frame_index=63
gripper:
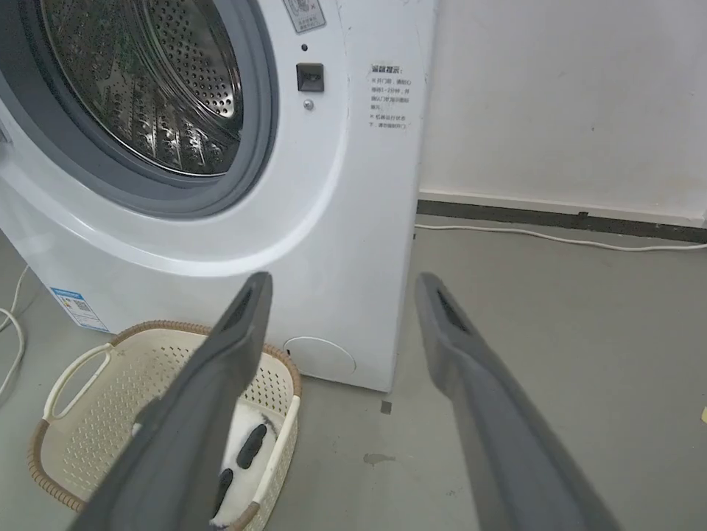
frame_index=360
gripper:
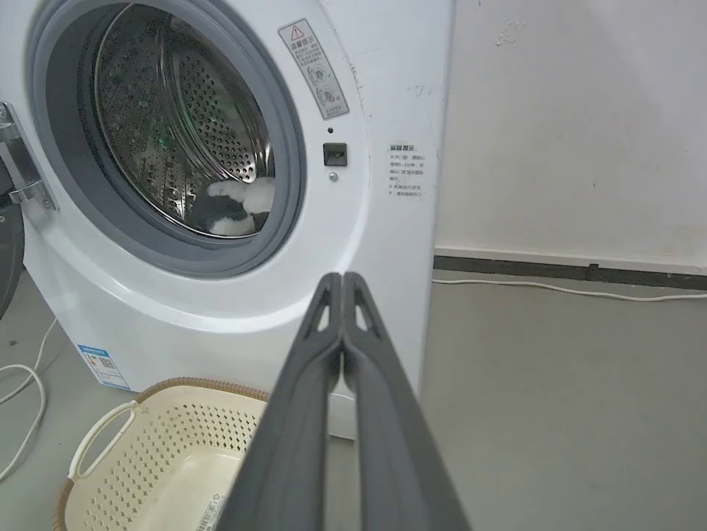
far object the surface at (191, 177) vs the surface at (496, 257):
the surface at (496, 257)
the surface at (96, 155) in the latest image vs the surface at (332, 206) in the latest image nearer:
the surface at (332, 206) in the latest image
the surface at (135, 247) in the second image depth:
19 inches
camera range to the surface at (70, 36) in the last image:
14 inches
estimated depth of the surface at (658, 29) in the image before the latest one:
24 inches
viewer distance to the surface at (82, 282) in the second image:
20 inches
